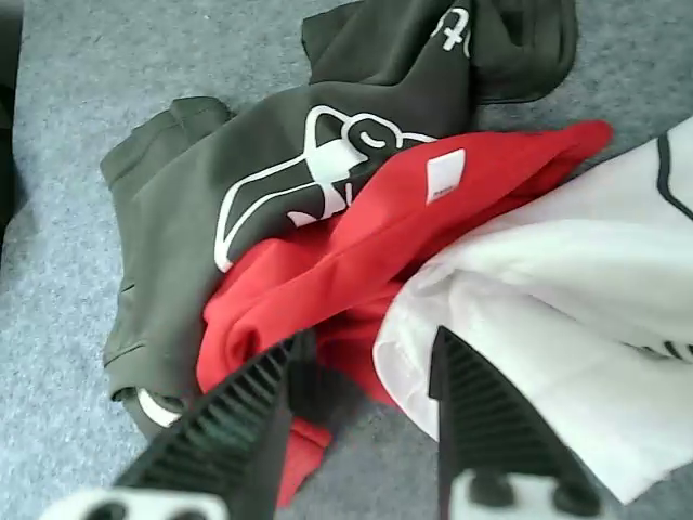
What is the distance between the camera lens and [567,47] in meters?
0.22

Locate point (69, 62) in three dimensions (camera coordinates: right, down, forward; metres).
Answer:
(-0.215, -0.156, 0.384)

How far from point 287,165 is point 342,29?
0.273 ft

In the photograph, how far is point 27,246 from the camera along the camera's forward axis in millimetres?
372

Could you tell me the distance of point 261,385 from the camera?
0.357 ft

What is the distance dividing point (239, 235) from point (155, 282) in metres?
0.05

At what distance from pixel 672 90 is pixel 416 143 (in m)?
0.11

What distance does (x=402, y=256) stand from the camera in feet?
0.57

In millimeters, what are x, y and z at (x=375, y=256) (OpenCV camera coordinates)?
(10, -2, 164)

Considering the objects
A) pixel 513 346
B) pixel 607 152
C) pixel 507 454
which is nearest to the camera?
pixel 507 454

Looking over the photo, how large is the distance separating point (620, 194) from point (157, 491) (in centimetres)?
18.7

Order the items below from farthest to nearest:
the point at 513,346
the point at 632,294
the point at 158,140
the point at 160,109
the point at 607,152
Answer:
the point at 160,109 → the point at 158,140 → the point at 607,152 → the point at 513,346 → the point at 632,294

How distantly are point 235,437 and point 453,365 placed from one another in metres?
0.05

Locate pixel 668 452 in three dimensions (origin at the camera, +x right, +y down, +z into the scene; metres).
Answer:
(0.102, 0.060, 0.153)

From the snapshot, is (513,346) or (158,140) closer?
(513,346)

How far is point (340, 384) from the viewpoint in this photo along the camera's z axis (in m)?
0.25

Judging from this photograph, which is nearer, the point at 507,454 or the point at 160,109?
the point at 507,454

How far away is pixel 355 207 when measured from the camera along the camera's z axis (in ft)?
0.61

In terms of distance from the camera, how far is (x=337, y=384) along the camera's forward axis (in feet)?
0.83

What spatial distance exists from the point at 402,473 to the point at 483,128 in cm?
17.1

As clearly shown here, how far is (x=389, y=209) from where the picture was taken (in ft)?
0.56

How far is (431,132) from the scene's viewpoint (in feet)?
0.70
